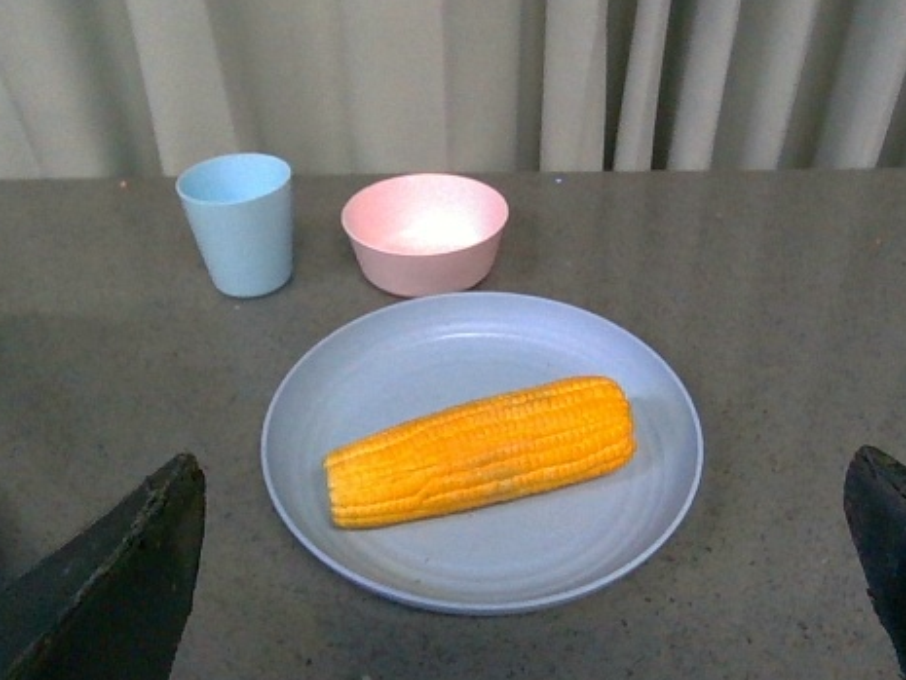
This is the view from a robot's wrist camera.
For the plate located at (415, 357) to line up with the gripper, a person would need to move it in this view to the right.
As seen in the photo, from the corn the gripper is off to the left.
